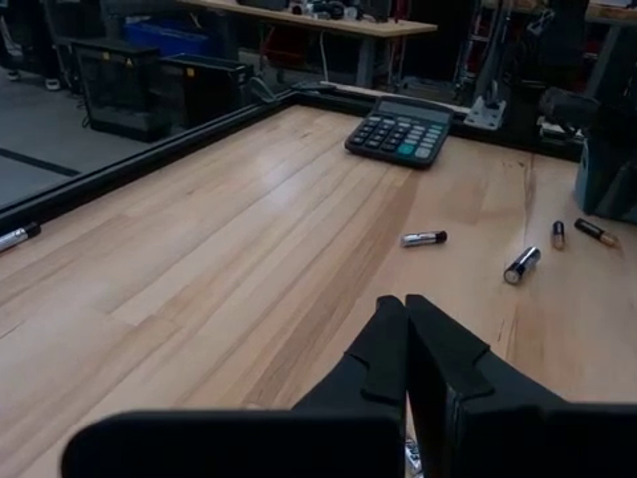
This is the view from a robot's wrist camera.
The spot at pixel (487, 274) to the spot at pixel (44, 113), how far (m)?

3.63

Looking at this photo, what's the depth of the spot at pixel (478, 23) (m)?

3.08

Assess if the spot at pixel (16, 178) is at a larger distance from the camera than the spot at pixel (220, 48). Reply YES or NO.

NO.

